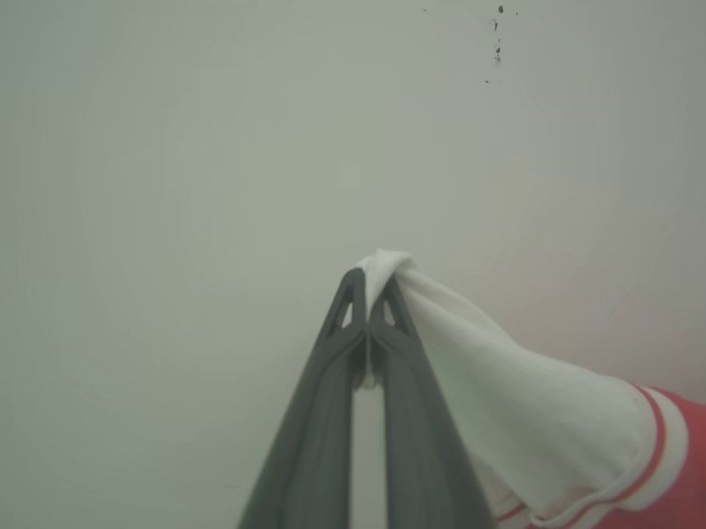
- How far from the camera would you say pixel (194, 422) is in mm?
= 302
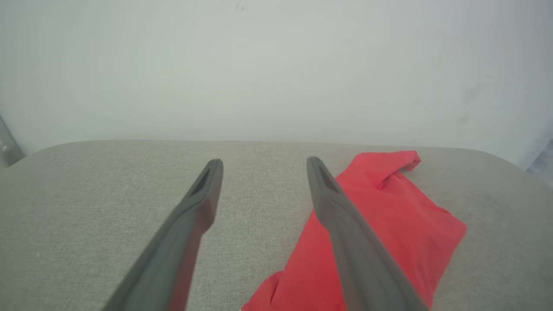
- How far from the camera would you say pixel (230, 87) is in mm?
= 551
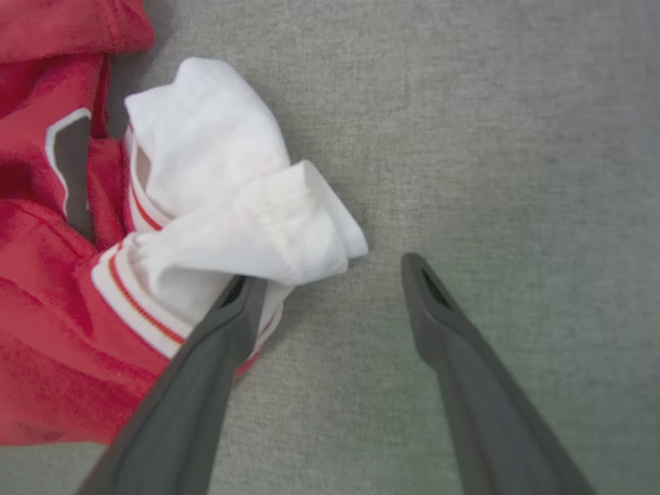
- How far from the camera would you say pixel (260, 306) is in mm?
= 92
